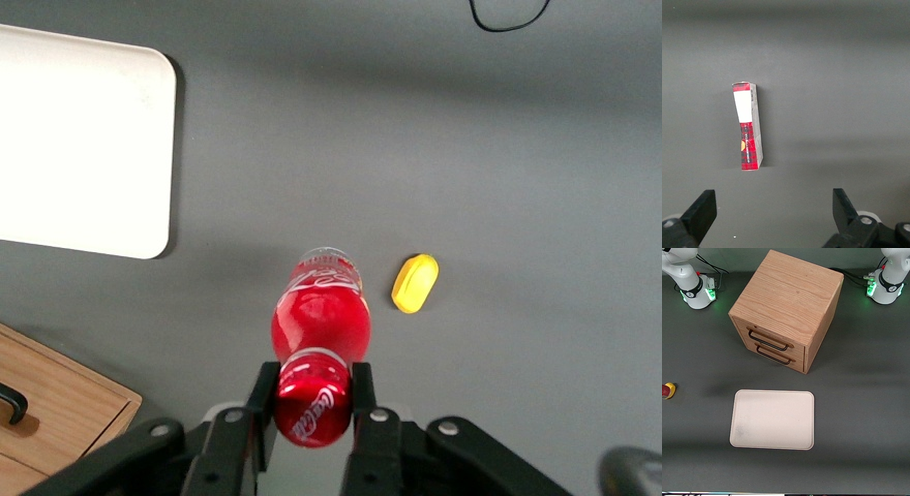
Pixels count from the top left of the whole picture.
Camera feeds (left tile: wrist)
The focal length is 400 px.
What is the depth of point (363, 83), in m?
0.493
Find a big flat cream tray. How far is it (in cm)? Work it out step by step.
Location: (78, 144)
Edge pixels: (79, 250), (89, 40)
Size in pixels = √((89 − 79)² + (250 − 40)²) = 210 px
Real size ≈ 26.7 cm
Depth = focal length × real size / size in pixels = 400 × 26.7 / 210 = 50.9 cm
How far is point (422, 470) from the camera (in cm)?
9.7
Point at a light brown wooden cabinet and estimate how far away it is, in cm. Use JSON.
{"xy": [52, 417], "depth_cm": 48.3}
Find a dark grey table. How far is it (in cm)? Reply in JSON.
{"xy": [518, 155], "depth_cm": 51.6}
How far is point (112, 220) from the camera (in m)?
0.529
